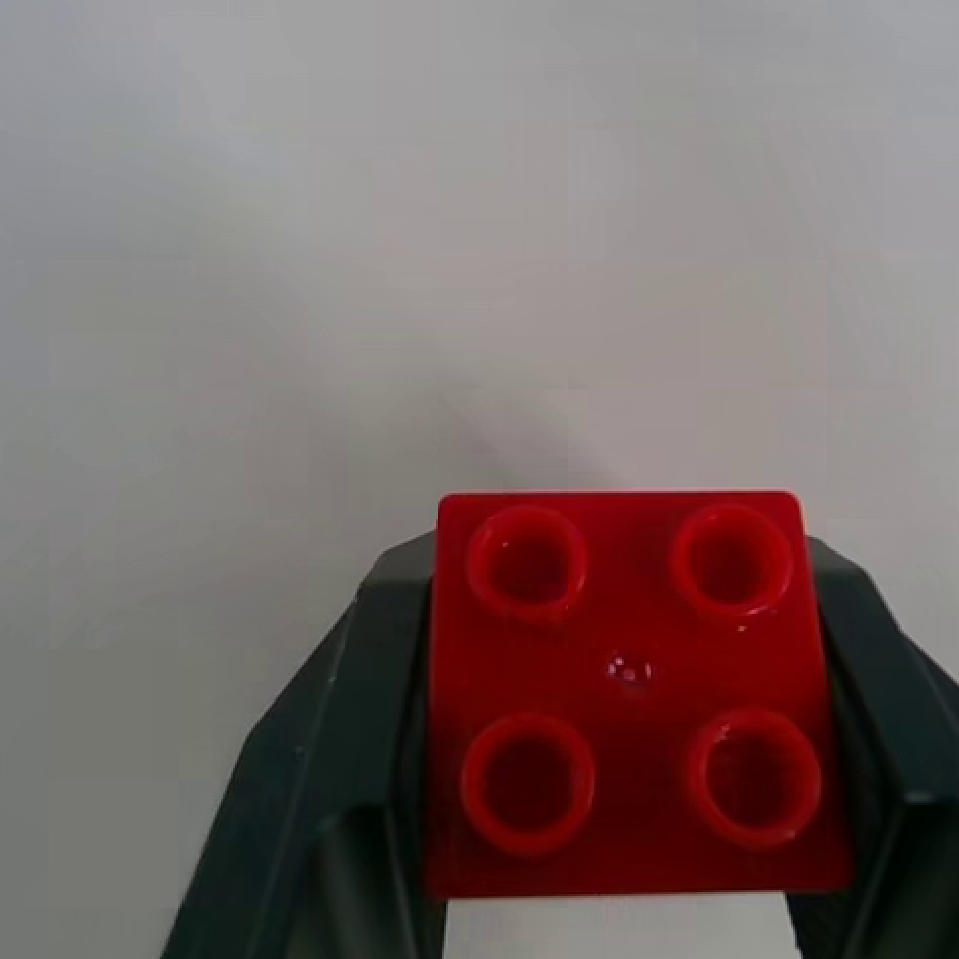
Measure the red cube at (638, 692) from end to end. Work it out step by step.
Actual size ≈ 3.3 cm
Opposite edges: (431, 696), (829, 689)
Apparent size = √((829 - 431)² + (696 - 689)²) = 398 px
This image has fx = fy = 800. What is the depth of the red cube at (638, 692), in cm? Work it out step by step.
Depth = focal length · actual size / apparent size = 800 · 3.3 / 398 = 6.6 cm
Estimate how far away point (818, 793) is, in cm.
6.1
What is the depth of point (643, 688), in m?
0.066
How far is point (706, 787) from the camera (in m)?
0.061
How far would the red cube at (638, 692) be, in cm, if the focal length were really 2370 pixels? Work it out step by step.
Depth = focal length · actual size / apparent size = 2370 · 3.3 / 398 = 19.7 cm
